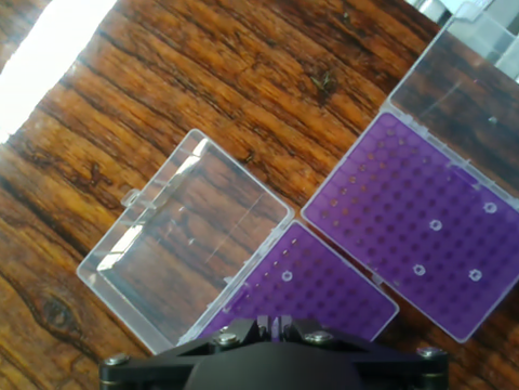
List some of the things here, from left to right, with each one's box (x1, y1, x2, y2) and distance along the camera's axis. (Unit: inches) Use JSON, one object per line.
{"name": "clear plastic tray", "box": [78, 130, 398, 353], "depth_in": 13.3}
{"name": "purple pipette tip box", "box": [202, 222, 399, 340], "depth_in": 11.6}

